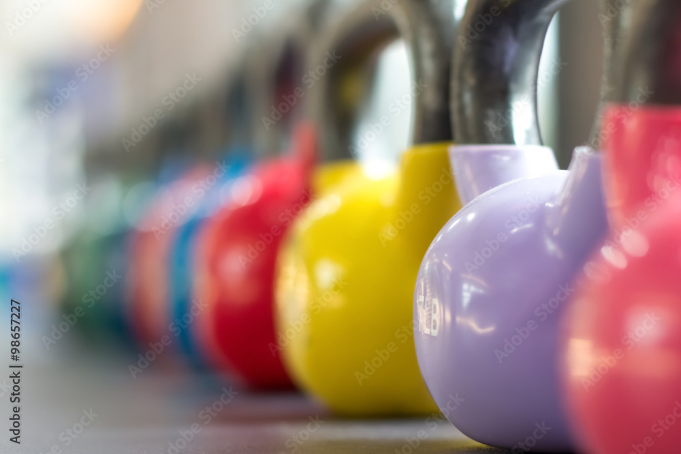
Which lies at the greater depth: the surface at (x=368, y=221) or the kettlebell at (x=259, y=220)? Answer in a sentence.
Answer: From the camera's viewpoint, the farther of the surface at (x=368, y=221) and the kettlebell at (x=259, y=220) is the kettlebell at (x=259, y=220).
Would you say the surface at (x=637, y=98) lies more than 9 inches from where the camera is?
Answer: Yes
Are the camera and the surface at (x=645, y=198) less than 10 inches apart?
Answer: No
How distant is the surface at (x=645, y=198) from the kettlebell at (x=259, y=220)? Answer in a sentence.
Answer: The surface at (x=645, y=198) lies at a distance from the kettlebell at (x=259, y=220) of about 14.4 inches.
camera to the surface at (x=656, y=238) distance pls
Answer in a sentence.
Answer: The camera sees the surface at (x=656, y=238) at a depth of 18.4 inches.
